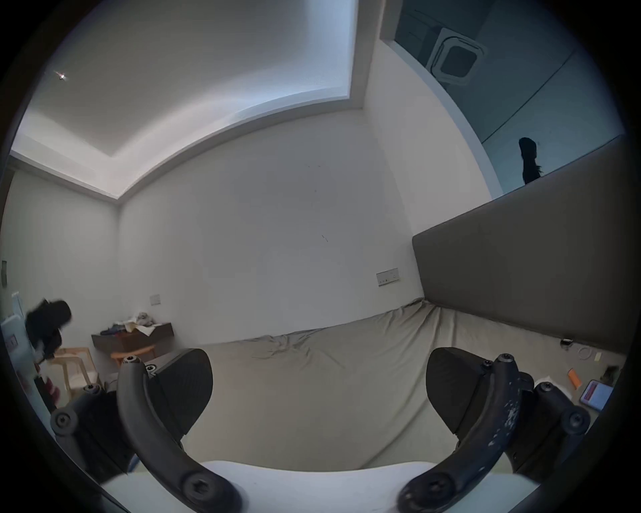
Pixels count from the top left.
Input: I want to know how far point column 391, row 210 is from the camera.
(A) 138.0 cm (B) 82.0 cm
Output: A
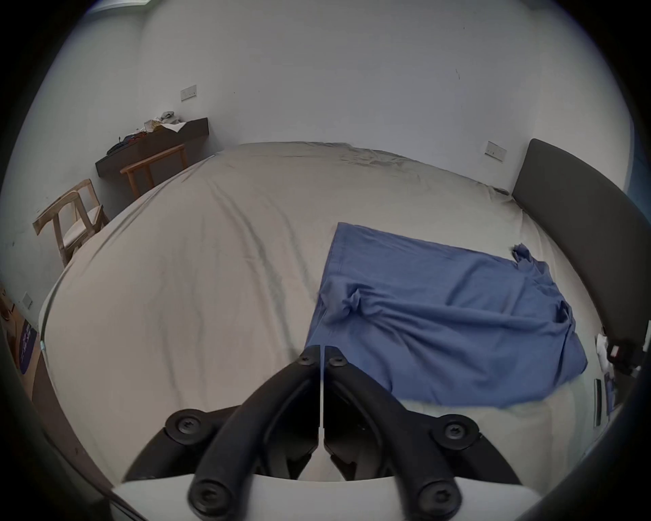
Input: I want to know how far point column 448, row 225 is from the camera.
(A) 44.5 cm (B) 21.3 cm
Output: A
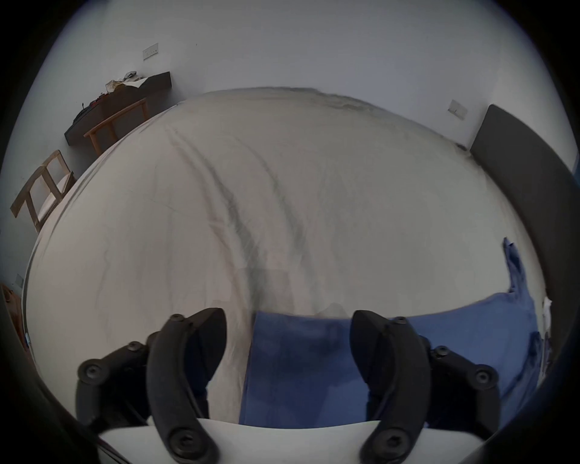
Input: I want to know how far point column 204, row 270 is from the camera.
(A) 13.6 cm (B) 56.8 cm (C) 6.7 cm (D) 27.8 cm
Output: A
